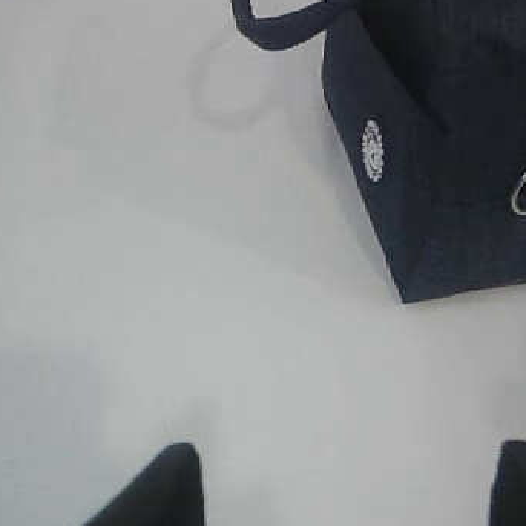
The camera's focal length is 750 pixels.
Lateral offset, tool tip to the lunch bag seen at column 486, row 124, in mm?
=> Should be 69 mm right.
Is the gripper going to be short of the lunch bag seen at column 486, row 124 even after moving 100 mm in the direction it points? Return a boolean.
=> True
